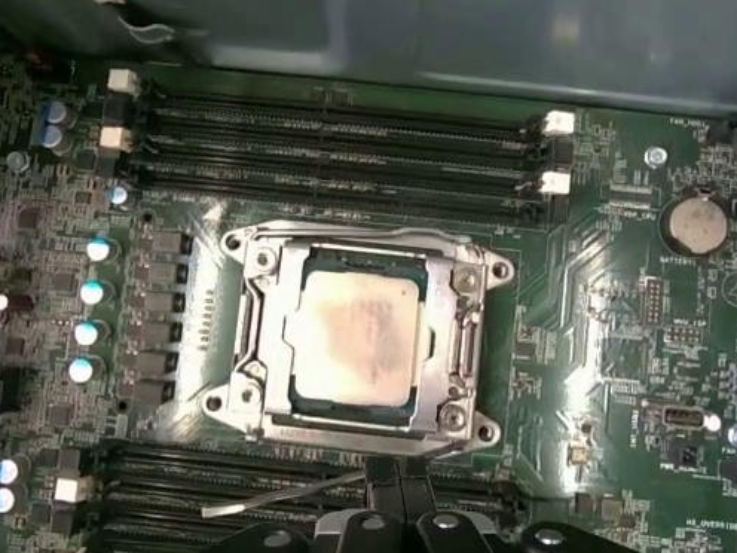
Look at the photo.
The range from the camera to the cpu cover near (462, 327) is 20.0 cm.
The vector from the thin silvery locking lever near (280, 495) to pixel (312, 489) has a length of 1.1 cm.
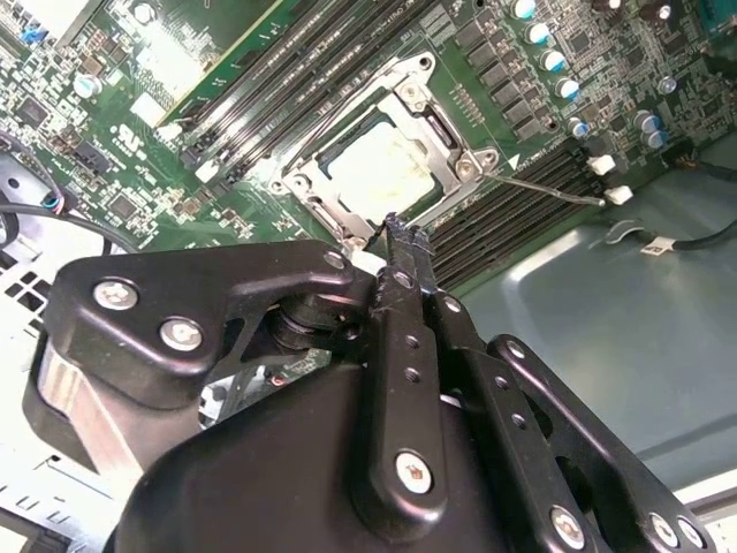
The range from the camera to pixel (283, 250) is 10.5 cm.
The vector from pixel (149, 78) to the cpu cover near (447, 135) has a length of 14.2 cm.
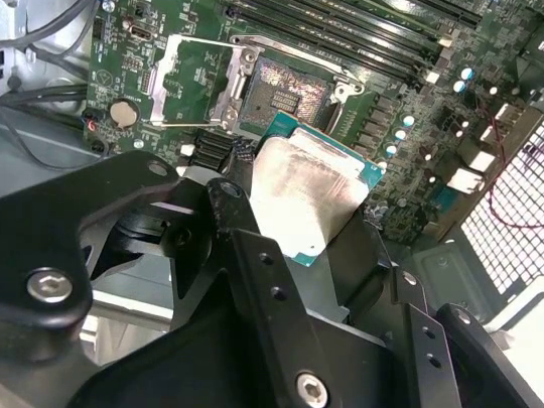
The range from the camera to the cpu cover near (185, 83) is 29.8 cm.
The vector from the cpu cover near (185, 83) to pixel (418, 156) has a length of 19.2 cm.
